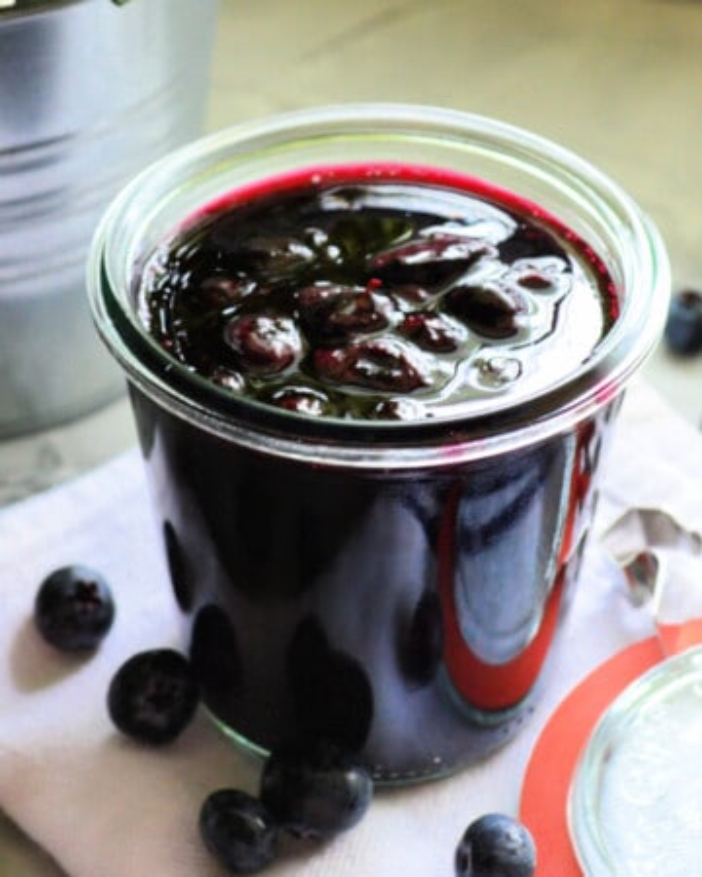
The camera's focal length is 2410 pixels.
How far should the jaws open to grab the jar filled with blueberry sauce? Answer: A grasp on the jar filled with blueberry sauce requires a jaw opening of about 7.5 centimetres.
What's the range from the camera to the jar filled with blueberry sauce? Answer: Along the camera's viewing axis, the jar filled with blueberry sauce is 35.5 centimetres out.
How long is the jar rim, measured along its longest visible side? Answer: The physical length of the jar rim comes to roughly 8.8 centimetres.
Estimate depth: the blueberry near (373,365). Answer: The blueberry near (373,365) is at a depth of 36.1 centimetres.
